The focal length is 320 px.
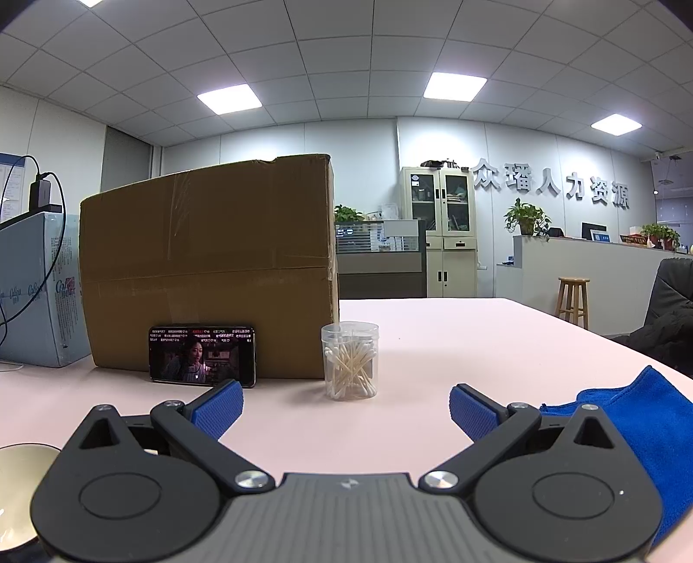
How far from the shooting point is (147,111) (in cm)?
251.7

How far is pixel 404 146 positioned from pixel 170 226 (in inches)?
152.60

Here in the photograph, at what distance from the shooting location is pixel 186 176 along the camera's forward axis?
1.223 ft

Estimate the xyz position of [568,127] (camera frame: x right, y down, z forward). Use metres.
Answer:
(2.874, -2.380, 3.088)

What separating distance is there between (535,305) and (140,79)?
400.6 cm

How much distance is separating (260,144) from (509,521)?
446.3cm

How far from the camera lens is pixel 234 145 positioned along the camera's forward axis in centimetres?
375.3

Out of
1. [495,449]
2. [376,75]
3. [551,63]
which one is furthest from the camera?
[376,75]

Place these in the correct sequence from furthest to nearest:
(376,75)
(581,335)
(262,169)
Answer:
(376,75), (581,335), (262,169)

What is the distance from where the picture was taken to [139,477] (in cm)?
4.8

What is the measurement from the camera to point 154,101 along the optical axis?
2.35m

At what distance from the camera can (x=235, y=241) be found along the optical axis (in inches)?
15.04

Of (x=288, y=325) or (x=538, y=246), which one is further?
(x=538, y=246)

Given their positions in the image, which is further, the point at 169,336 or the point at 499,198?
the point at 499,198

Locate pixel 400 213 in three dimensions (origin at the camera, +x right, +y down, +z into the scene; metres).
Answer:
(0.553, -1.063, 3.587)

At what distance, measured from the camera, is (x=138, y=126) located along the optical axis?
9.157ft

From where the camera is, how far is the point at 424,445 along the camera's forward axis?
0.25 metres

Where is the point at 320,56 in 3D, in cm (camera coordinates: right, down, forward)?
(-27.5, -214.8, 217.3)

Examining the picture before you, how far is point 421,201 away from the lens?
3.50 metres

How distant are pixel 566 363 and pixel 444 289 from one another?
3.20 meters

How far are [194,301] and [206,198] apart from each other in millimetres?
137

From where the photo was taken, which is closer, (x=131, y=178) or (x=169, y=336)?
(x=169, y=336)

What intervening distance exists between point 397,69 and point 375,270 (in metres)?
1.98
